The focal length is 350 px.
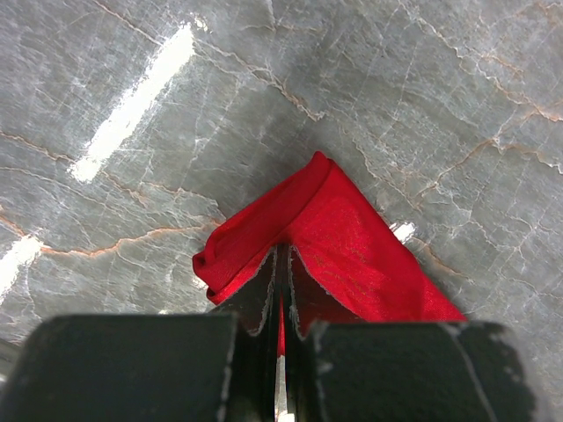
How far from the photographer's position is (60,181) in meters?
0.14

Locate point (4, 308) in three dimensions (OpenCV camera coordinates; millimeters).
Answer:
(-137, 47, 166)

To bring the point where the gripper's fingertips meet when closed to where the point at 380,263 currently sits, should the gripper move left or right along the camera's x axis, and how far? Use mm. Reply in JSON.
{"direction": "right", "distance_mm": 48}

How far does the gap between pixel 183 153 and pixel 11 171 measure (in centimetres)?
7.0

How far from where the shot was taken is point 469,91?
15.5 cm

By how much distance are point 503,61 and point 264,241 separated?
133 millimetres

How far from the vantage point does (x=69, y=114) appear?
5.34 inches

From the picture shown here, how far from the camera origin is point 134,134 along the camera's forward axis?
0.466 ft

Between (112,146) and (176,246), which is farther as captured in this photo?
(176,246)

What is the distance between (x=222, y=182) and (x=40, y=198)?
7.8cm

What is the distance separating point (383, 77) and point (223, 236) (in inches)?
3.94

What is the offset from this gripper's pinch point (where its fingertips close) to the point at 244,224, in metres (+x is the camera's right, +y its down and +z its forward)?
(-0.018, -0.013, 0.012)

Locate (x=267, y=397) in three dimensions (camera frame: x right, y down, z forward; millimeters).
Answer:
(-4, 35, 65)

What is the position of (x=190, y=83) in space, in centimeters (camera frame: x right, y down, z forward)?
(-3.8, -5.2, 13.7)

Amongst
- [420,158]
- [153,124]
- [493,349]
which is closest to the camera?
[493,349]

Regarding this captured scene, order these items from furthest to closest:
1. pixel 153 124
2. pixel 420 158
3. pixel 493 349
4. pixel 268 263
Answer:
pixel 420 158 > pixel 153 124 > pixel 268 263 > pixel 493 349

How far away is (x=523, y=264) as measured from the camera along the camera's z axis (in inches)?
7.95

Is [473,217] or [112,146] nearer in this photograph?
[112,146]

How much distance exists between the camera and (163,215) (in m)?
0.16

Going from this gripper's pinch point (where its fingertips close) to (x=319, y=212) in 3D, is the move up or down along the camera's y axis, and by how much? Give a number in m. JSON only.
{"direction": "up", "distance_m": 0.019}

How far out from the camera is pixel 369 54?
0.14 m

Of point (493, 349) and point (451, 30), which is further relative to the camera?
point (451, 30)

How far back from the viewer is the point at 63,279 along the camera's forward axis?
0.538ft

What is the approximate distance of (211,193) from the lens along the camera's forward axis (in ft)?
0.52

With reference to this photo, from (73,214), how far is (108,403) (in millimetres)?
147

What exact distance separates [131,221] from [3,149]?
2.21 inches

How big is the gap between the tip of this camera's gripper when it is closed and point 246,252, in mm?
16
